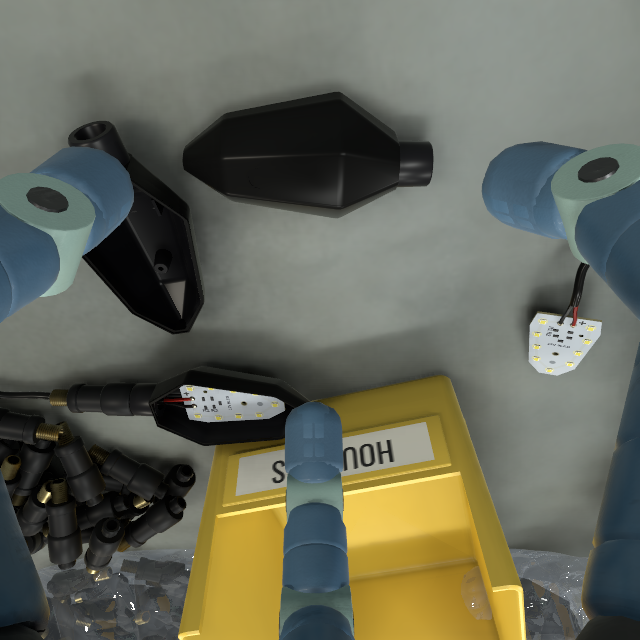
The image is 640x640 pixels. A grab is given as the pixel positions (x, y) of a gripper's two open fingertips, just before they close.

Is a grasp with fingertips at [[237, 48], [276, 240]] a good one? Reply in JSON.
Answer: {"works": true}

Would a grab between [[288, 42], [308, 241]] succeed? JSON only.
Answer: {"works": true}

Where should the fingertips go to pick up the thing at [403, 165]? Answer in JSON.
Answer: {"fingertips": [[293, 50], [316, 236]]}

